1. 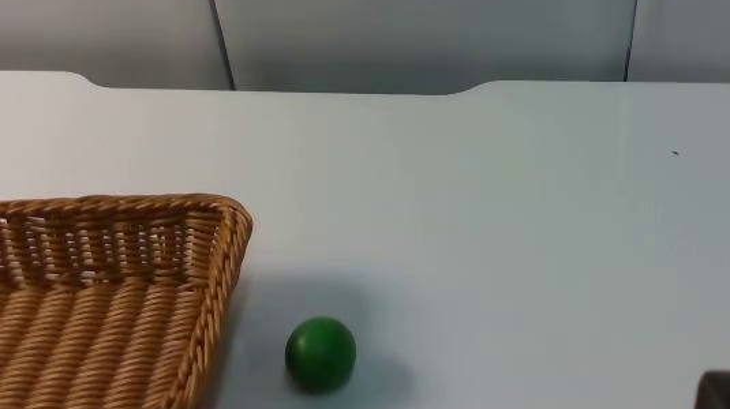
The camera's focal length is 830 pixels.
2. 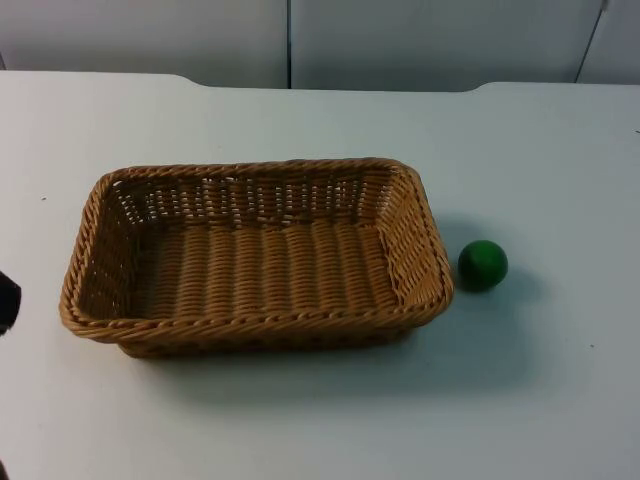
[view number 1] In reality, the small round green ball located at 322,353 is 0.043 m wide.
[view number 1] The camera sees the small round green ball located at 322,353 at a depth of 0.500 m.
